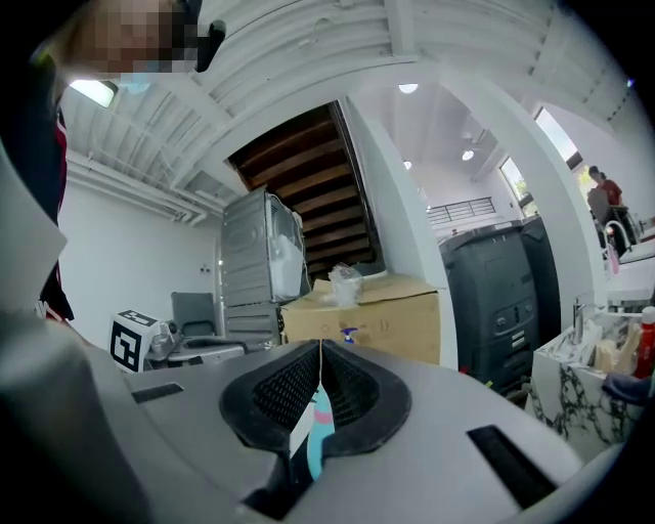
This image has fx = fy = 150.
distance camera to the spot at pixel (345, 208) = 197 centimeters
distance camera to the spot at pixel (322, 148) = 142 centimeters
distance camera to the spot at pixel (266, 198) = 104 centimeters
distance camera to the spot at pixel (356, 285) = 61 centimeters
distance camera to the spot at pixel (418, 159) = 494 centimeters
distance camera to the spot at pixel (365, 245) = 226 centimeters
